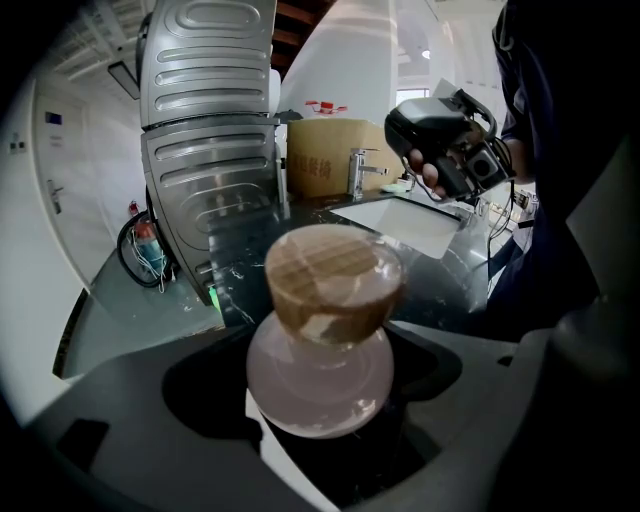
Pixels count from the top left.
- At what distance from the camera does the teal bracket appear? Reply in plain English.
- There isn't a teal bracket in this view.
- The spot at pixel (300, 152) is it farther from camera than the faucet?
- yes
